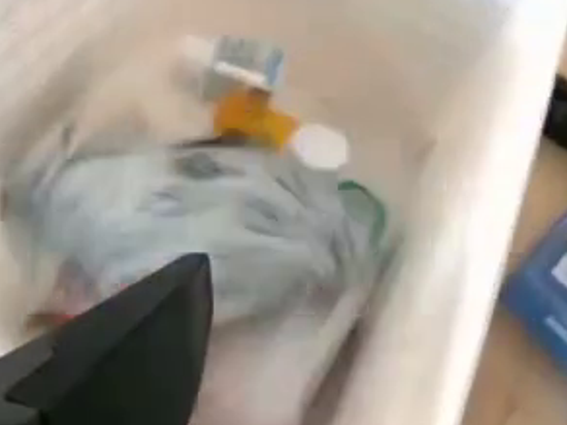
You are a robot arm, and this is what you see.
- How far is the grey patterned pouch at (193, 214) located from the orange vial at (251, 119)? A rough figure will do.
- 16 centimeters
- Check whether the distance from the camera to the point at (263, 119) exceeds 100 centimeters. Answer yes or no.
- no
- Depth to the white pill bottle at (321, 146), please. A rough figure will do.
- 41 centimeters
- How far off is the grey patterned pouch at (193, 214) from whoever took this picture? A rough figure will do.
- 31 centimeters
- how much farther is the point at (144, 88) compared to the point at (466, 57)
A rough figure will do.
- 7 centimeters
